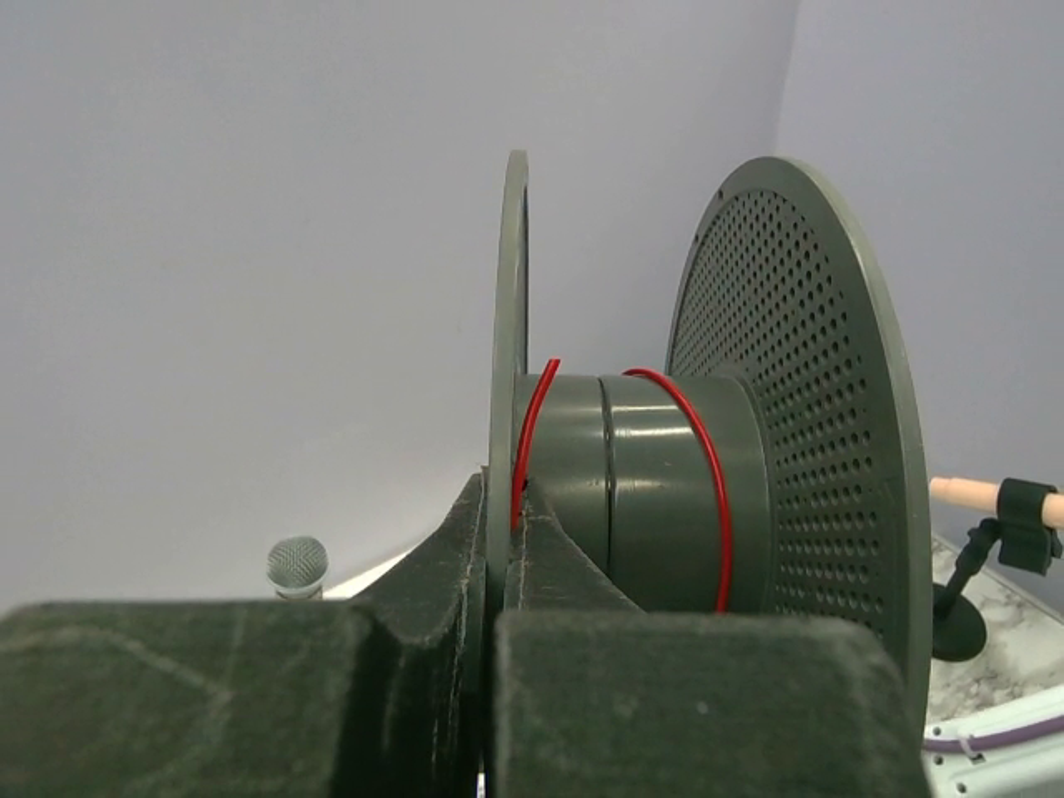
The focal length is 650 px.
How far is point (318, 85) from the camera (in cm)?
58.2
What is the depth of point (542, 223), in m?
0.798
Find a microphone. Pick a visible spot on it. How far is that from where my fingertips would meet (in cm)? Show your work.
Where the fingertips would meet: at (508, 489), depth ≈ 14.9 cm
Microphone: at (296, 564), depth ≈ 53.5 cm
Forward = object depth - fingertip depth = 53.5 - 14.9 = 38.6 cm
Right of the fingertips ≈ -19.1 cm
Down from the fingertips ≈ 11.1 cm
Distance = √(forward² + right² + down²) = √(38.6² + (-19.1)² + 11.1²) = 44.5 cm
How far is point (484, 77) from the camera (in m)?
0.663
